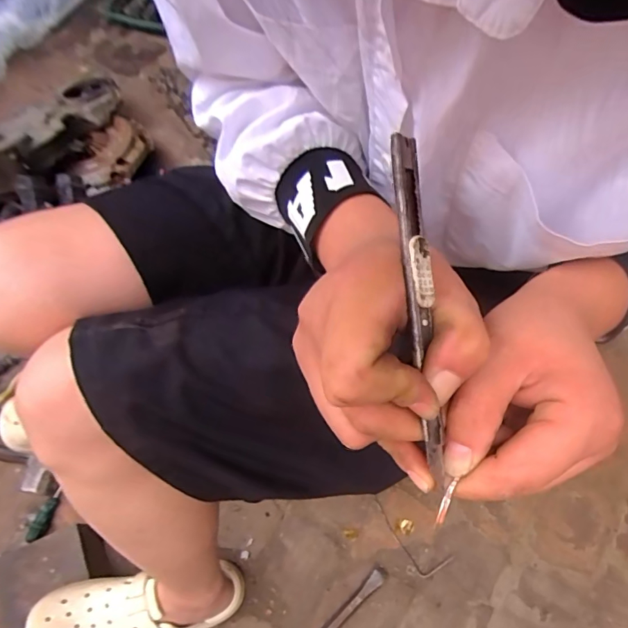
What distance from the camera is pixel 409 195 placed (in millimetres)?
187

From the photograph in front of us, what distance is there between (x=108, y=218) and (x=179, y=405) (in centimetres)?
16.2

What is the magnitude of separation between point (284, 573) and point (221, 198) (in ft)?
1.760

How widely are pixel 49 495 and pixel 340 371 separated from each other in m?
0.762

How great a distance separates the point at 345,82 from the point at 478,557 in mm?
658

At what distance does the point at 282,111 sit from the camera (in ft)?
1.033

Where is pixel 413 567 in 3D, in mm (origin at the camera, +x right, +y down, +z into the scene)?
(155, 394, 631)

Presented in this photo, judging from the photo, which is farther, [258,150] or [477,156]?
[258,150]

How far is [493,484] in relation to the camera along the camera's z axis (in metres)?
0.161

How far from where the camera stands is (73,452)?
0.337 m

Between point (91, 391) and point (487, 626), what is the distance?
62.0cm

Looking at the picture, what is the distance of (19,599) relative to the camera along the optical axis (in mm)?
619

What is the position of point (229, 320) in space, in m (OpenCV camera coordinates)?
(-0.062, 0.009, 0.365)

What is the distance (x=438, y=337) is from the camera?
0.173 m

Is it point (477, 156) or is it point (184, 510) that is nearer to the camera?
point (477, 156)

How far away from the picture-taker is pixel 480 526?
2.108ft

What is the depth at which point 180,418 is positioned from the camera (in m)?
0.339

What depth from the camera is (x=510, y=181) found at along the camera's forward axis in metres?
0.227

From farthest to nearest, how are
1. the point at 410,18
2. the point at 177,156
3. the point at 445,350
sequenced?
the point at 177,156, the point at 410,18, the point at 445,350

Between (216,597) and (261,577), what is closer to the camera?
(216,597)

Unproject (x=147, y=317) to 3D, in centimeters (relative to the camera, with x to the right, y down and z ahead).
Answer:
(-11.8, 0.6, 35.4)

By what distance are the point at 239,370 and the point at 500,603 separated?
0.560 metres

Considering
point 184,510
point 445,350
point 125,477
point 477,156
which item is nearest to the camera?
point 445,350
